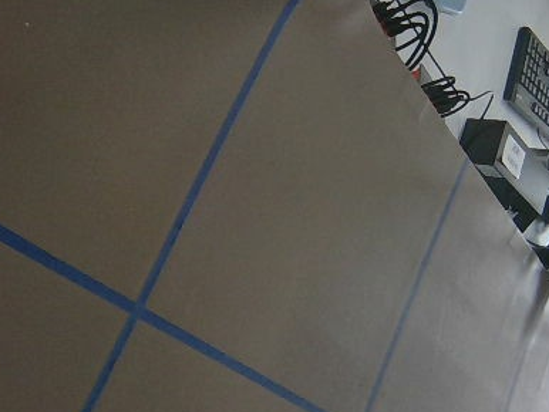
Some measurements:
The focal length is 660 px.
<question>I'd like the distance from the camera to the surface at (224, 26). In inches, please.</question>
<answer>About 22.6in.</answer>
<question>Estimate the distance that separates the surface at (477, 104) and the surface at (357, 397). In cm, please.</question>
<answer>Roughly 57.6cm.</answer>
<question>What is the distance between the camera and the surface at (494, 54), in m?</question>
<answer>Approximately 1.166m.</answer>
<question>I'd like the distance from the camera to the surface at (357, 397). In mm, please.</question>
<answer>I'd say 812mm.</answer>
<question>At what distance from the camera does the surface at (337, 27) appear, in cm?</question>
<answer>I'd say 68.5cm.</answer>
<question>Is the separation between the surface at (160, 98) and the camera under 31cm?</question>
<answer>nope</answer>
